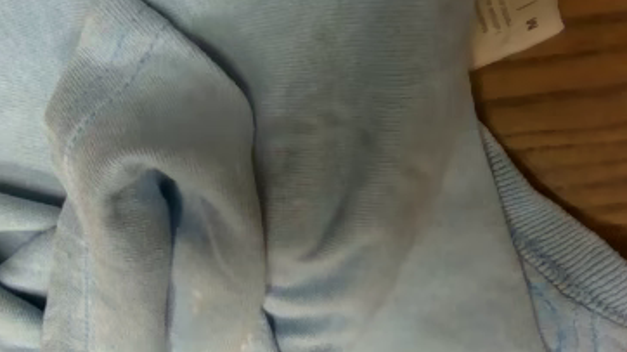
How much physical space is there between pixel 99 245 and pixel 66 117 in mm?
34

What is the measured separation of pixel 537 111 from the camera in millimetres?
140

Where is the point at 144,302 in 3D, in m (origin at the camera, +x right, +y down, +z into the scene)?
(-0.046, 0.034, 0.145)

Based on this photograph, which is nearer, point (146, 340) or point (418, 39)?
point (418, 39)

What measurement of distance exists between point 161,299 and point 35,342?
0.185ft

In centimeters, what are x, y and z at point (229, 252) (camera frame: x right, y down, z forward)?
(-2.2, 1.9, 14.1)

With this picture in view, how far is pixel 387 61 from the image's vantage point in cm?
12.6

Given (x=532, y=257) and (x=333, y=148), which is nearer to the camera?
(x=333, y=148)

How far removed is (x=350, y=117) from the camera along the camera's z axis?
132 mm

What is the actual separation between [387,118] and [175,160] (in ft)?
0.162

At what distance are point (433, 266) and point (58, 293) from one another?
4.22 inches

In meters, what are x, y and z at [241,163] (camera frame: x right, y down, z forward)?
(-0.018, -0.003, 0.136)

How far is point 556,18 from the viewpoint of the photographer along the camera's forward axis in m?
0.129

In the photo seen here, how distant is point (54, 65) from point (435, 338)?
0.425 ft

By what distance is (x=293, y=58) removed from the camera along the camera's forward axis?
130 millimetres

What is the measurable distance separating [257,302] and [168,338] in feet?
0.096

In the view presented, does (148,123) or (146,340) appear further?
(146,340)

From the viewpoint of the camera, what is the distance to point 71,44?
5.37 inches

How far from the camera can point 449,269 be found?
15.6 centimetres

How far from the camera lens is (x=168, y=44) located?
12.9cm

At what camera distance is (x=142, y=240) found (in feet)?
0.453
